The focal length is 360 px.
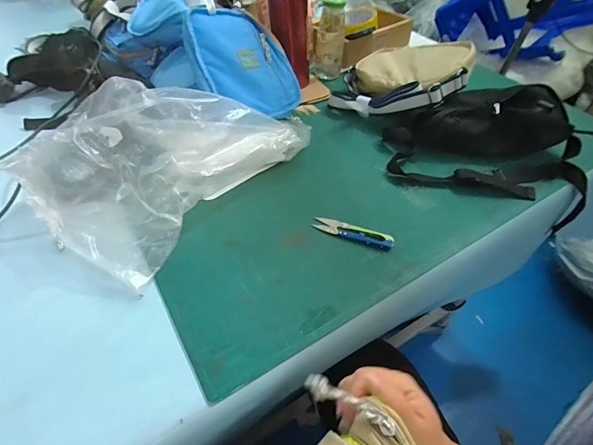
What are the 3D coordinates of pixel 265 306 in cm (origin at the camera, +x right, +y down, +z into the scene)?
(-3.9, 10.6, 45.0)

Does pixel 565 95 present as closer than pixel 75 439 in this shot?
No

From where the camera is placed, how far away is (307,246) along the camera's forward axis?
1.699ft

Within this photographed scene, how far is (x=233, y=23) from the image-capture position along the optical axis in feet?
2.14

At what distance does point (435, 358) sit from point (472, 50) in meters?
0.90

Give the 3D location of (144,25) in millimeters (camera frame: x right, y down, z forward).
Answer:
(-306, -395, 718)

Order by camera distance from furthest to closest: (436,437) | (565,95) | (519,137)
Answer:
(565,95) > (519,137) > (436,437)

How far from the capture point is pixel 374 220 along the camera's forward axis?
21.52 inches

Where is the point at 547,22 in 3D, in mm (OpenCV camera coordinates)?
(969, -769, 1387)

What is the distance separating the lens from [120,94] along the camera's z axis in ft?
1.71

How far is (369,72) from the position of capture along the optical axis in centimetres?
76.7

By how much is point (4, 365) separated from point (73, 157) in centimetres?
26.2

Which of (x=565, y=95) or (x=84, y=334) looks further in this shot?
(x=565, y=95)

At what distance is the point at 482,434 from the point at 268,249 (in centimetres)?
94.6

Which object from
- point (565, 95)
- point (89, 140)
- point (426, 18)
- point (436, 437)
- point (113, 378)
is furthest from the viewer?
point (426, 18)

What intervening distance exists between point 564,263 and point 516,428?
58.8cm

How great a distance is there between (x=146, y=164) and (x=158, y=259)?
0.14 metres

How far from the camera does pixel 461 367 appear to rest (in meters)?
1.14

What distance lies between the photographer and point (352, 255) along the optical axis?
1.649 feet

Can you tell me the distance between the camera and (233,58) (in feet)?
2.08

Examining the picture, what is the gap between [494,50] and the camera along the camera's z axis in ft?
5.15

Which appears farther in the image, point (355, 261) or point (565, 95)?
point (565, 95)

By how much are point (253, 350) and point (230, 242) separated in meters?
0.17
